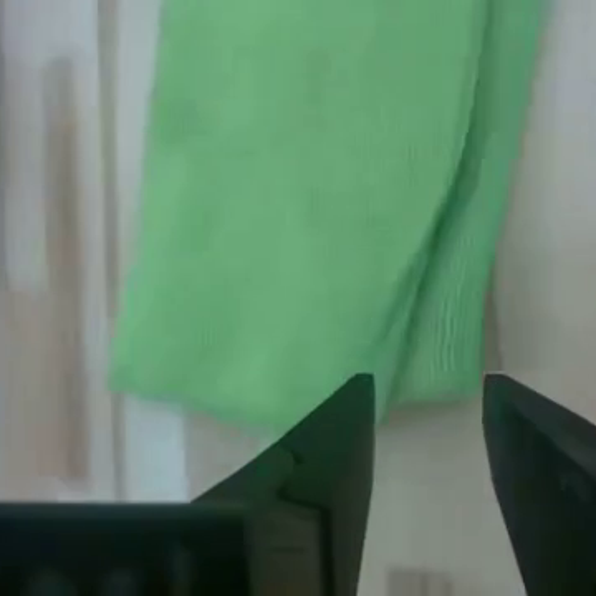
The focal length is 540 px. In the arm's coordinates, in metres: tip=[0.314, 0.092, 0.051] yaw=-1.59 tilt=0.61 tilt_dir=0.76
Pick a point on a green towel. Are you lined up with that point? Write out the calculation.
Green towel: at (340, 105)
Spot straight below the gripper: (499, 373)
Offset right in the image ≈ -0.056 m
Offset up in the image ≈ 0.094 m
Image right, in the arm's axes = (cos(yaw), sin(yaw)) = (cos(-1.59), sin(-1.59)) = (-0.019, -1.000)
Image up, in the arm's axes = (-sin(yaw), cos(yaw)) = (1.000, -0.019)
Move = offset right · image right + offset up · image up = -0.056 · (-0.019, -1.000) + 0.094 · (1.000, -0.019) = (0.095, 0.054) m
Goal = tip + move = (0.314, 0.092) + (0.095, 0.054) = (0.409, 0.146) m
Distance to move = √(0.095² + 0.054²) = 0.109 m
Lined up (within 0.02 m)? 0.109 ≥ 0.02, so no
